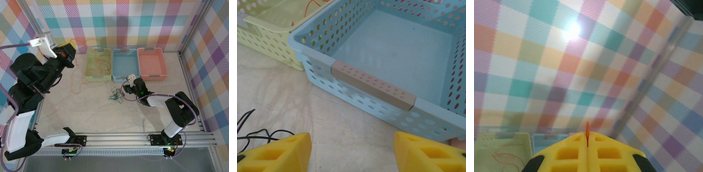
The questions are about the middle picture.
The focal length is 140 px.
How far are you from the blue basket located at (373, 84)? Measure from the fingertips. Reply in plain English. 5.1 centimeters.
